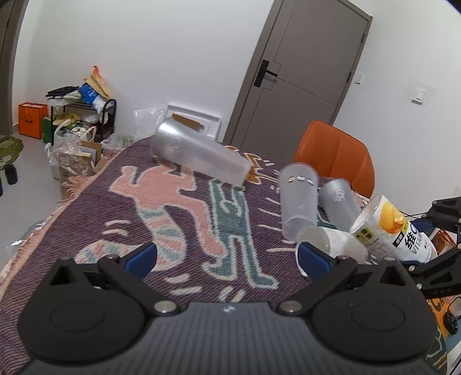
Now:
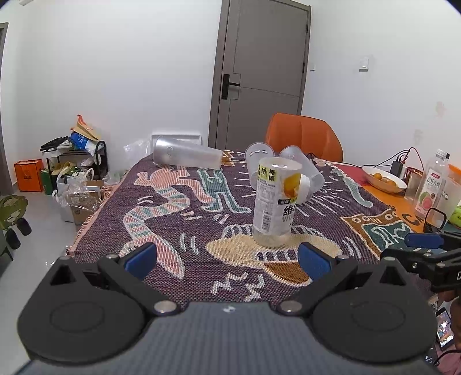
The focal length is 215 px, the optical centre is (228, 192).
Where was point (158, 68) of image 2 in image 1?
[192, 35]
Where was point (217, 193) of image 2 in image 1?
[231, 238]
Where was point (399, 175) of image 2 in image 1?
[430, 235]
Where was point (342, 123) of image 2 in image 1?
[377, 150]
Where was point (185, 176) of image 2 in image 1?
[189, 189]
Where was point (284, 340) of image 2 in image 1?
on the gripper
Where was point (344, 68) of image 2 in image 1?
[395, 92]
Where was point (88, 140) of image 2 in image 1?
[98, 96]
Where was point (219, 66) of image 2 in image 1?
[260, 49]
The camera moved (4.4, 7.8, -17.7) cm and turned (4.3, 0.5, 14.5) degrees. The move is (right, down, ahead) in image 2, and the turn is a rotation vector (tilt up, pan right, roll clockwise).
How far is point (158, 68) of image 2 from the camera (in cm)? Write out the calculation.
Match in image 1: (192, 35)
Lens distortion: too large to triangulate
Depth by eye ~ 156.9 cm
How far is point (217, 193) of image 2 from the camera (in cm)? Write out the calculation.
Match in image 1: (231, 238)
Lens distortion: small
With the camera's turn undone = (231, 238) rotated by (-4.3, -0.5, -14.5) degrees = (243, 253)
Disparity in y = 253 - 193 = 60 px
Pixels from centre = 253 - 192 = 61 px
Depth = (focal length * move down - pixels from centre * move ahead) / disparity = (215 * 7.8 - 61 * (-17.7)) / 60 = (1677 - (-1079.7)) / 60 = 2756.7 / 60 = 45.9 cm
